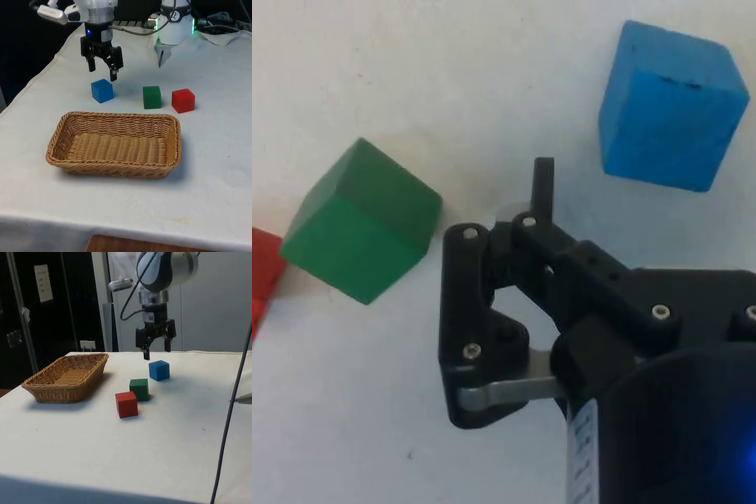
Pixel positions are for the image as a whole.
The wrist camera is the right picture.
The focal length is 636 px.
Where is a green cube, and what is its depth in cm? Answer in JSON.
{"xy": [360, 222], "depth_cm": 28.8}
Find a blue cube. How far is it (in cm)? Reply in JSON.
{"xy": [672, 105], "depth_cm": 25.4}
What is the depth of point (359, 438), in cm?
47.9
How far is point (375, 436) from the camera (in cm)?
47.7
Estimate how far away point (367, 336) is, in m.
0.408
